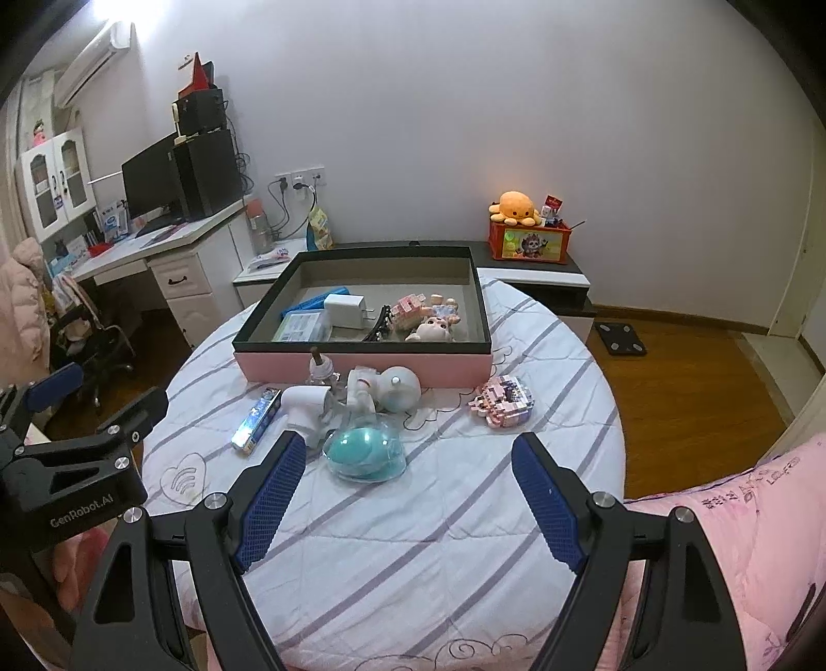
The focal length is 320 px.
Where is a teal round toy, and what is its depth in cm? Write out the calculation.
Position in the image: (365, 450)
Edge pixels: (325, 457), (401, 443)
Size in pixels = sqrt((401 - 325)**2 + (457 - 443)**2) = 77 px
Actual size ~ 6.5 cm
Distance from the camera = focal length * actual size / size in pixels = 320 * 6.5 / 77 = 27.0 cm
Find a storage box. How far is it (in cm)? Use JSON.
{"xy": [526, 243], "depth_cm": 116.3}
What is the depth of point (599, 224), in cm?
124.3
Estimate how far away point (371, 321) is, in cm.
41.5
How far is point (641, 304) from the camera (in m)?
1.479
